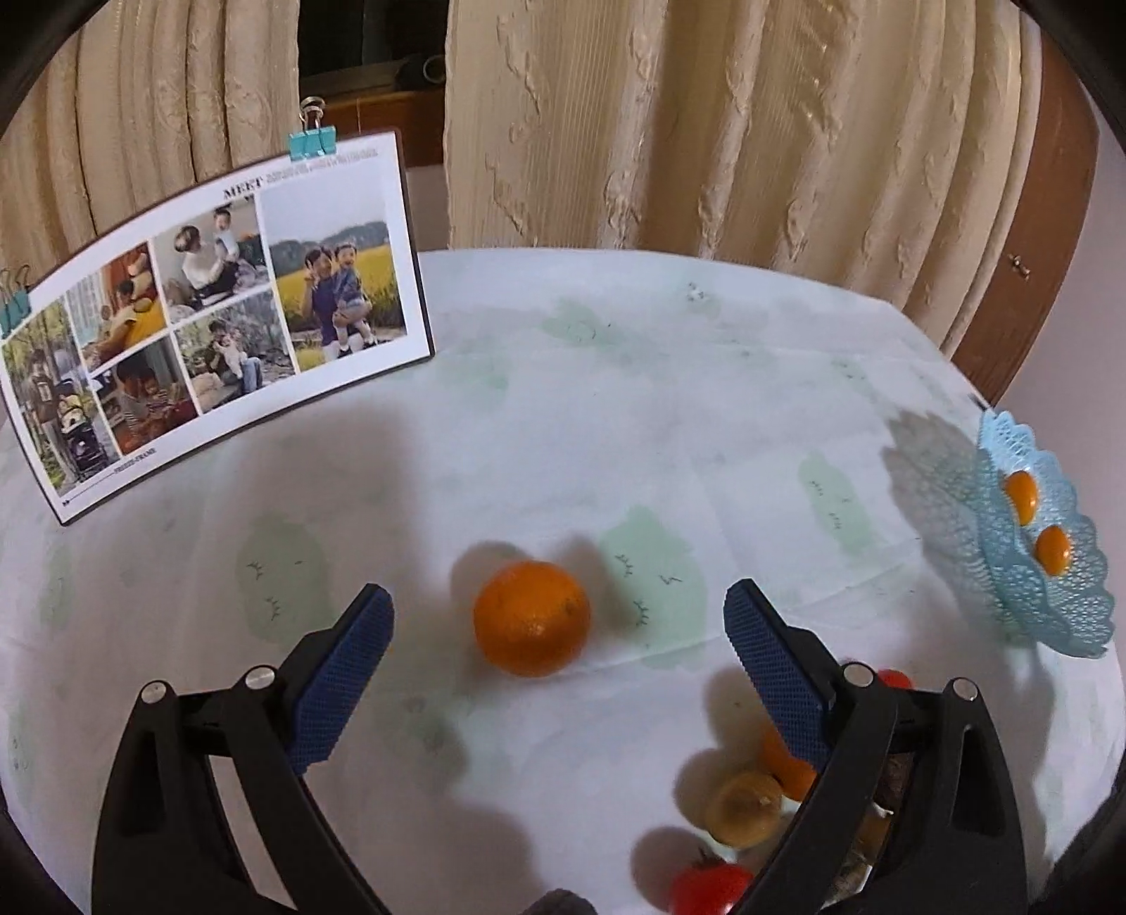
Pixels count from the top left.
**Question:** I need the width of the large orange. No need to be exact.
**Answer:** roughly 37 mm

**Question:** between the photo board and the large orange which is further from camera
**Answer:** the photo board

**Question:** Report the point-to-point distance between the yellowish fruit @ [744, 805] and the large orange @ [532, 618]. No need to be exact.
**Answer:** roughly 93 mm

